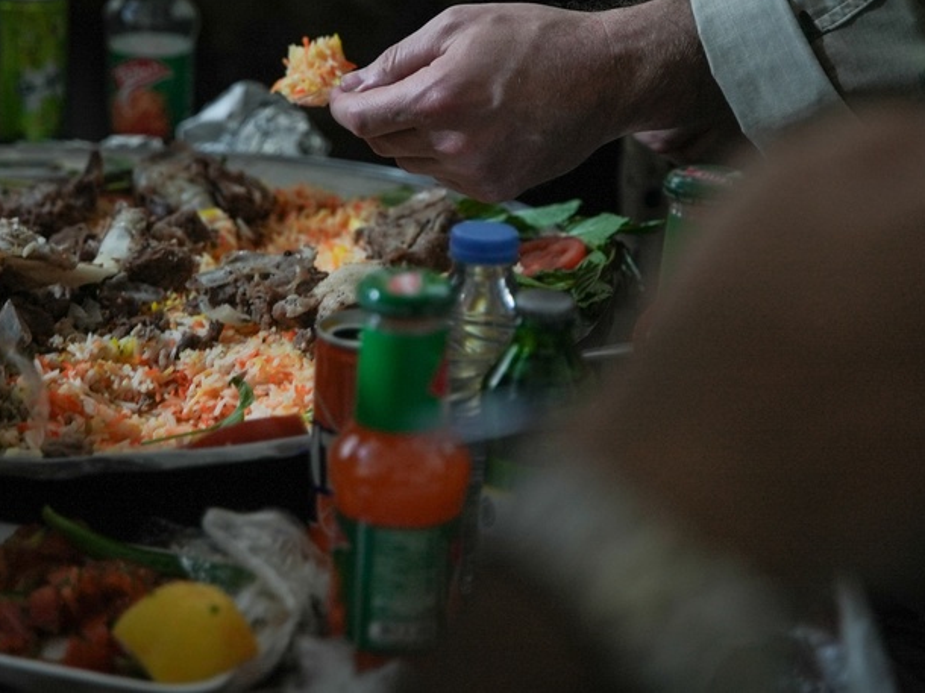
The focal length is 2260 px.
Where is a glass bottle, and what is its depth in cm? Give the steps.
Pixel: (396, 476)
Opposite edges: (387, 658), (405, 270)
Apparent size = sqrt((405 - 387)**2 + (658 - 270)**2) = 388 px
True size ~ 19.3 cm
Distance = focal length * true size / apparent size = 2260 * 19.3 / 388 = 112.4 cm
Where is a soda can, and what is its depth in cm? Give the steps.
Pixel: (331, 410)
Opposite edges: (322, 546), (343, 310)
Apparent size = sqrt((343 - 322)**2 + (546 - 310)**2) = 237 px
True size ~ 12.6 cm
Distance = focal length * true size / apparent size = 2260 * 12.6 / 237 = 120.2 cm
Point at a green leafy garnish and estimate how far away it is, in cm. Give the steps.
Pixel: (584, 228)
Opposite edges: (463, 197), (640, 276)
Apparent size = sqrt((640 - 463)**2 + (276 - 197)**2) = 194 px
True size ~ 13.5 cm
Distance = focal length * true size / apparent size = 2260 * 13.5 / 194 = 157.3 cm
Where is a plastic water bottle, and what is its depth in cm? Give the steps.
Pixel: (479, 307)
Opposite edges: (464, 417), (490, 222)
Apparent size = sqrt((490 - 464)**2 + (417 - 222)**2) = 197 px
True size ~ 11.0 cm
Distance = focal length * true size / apparent size = 2260 * 11.0 / 197 = 126.2 cm
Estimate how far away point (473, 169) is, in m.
1.427
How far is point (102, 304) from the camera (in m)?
1.544
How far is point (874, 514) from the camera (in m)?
1.054
